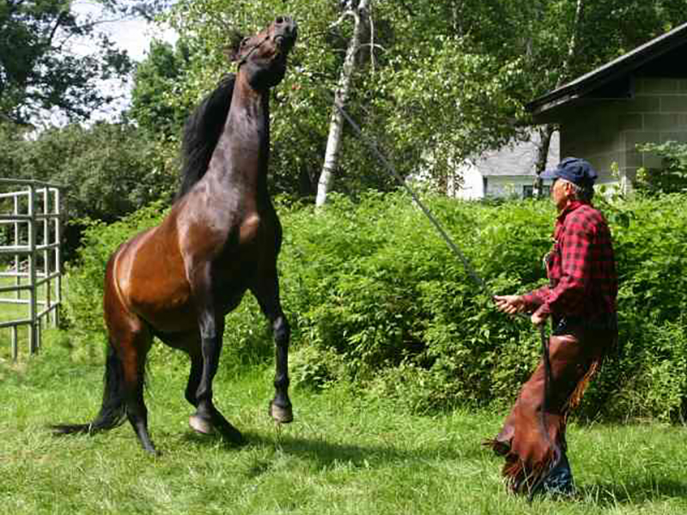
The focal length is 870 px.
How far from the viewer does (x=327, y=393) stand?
7.61 metres

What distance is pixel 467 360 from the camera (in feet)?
23.0

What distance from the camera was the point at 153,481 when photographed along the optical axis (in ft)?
16.8

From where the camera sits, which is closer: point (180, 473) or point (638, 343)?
point (180, 473)

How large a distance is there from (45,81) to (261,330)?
127 ft

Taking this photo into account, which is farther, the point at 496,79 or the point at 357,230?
the point at 496,79

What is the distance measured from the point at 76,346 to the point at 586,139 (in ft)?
28.6

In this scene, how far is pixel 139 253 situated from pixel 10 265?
62.3 ft

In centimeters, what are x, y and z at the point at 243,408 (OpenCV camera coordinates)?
(-84, 127, 729)

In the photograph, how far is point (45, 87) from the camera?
43562 millimetres

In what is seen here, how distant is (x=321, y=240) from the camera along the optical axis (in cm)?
829

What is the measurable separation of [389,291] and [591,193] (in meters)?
3.06

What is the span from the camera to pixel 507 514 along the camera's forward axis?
4184 millimetres

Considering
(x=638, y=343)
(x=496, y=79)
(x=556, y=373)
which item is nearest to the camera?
(x=556, y=373)

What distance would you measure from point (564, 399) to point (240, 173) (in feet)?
7.64

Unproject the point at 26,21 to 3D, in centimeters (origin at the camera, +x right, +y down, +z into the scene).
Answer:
(-1569, -1170, 4309)

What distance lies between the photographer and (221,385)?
8.48m

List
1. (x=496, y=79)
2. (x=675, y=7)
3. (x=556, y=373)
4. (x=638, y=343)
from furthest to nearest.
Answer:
(x=675, y=7)
(x=496, y=79)
(x=638, y=343)
(x=556, y=373)

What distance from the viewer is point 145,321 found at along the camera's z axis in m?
5.96

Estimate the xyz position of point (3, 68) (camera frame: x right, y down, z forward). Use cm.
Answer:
(-1592, -887, 4084)

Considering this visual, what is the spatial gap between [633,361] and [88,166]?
2391 cm

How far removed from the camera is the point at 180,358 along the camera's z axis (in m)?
9.72

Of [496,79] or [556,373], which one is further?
[496,79]
